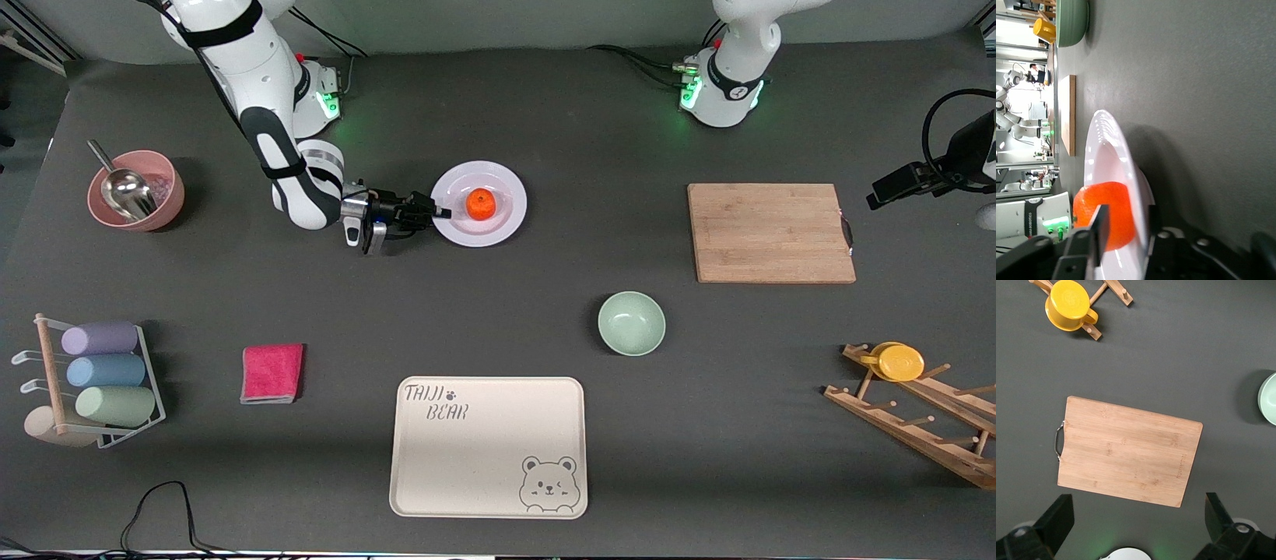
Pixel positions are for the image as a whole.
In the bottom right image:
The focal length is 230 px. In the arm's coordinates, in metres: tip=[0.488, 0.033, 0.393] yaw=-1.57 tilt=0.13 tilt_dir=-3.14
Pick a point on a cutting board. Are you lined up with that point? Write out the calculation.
Cutting board: at (1129, 450)
Going straight down, the gripper lands at: (1149, 412)
Offset right in the picture ~ -0.052 m
Offset up in the picture ~ -0.096 m
Picture right, in the arm's axes = (cos(yaw), sin(yaw)) = (cos(-1.57), sin(-1.57)) = (0.001, -1.000)
Picture up, in the arm's axes = (-sin(yaw), cos(yaw)) = (1.000, 0.001)
Move = offset right * picture right + offset up * picture up = -0.052 * (0.001, -1.000) + (-0.096) * (1.000, 0.001) = (-0.096, 0.052) m
Target = tip + move = (0.488, 0.033) + (-0.096, 0.052) = (0.392, 0.085) m
Distance to move = sqrt((-0.096)**2 + 0.052**2) = 0.109 m
Lined up (within 0.02 m)? 0.109 >= 0.02, so no
